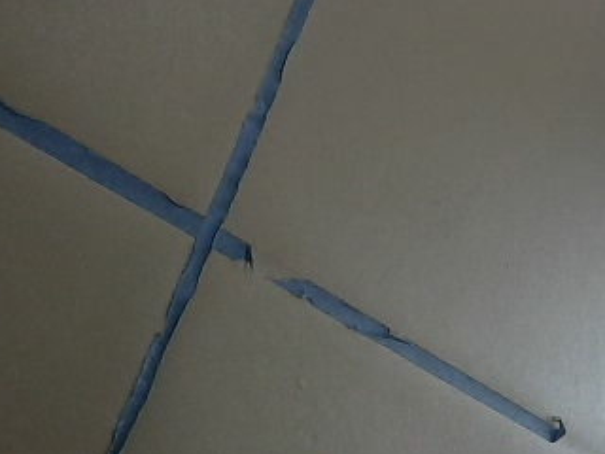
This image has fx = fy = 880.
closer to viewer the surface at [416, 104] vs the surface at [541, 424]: The surface at [416, 104].
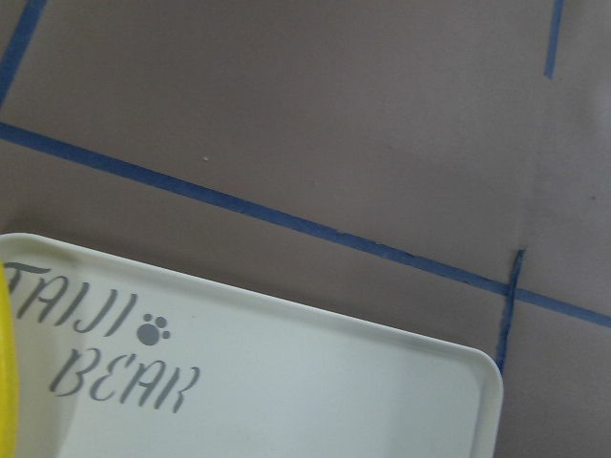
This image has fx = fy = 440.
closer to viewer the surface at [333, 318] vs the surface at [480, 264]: The surface at [333, 318].
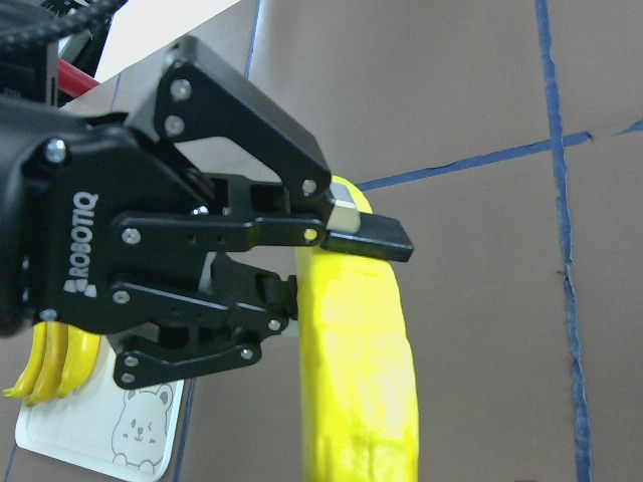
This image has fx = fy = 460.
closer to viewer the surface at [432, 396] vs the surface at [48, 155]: The surface at [48, 155].
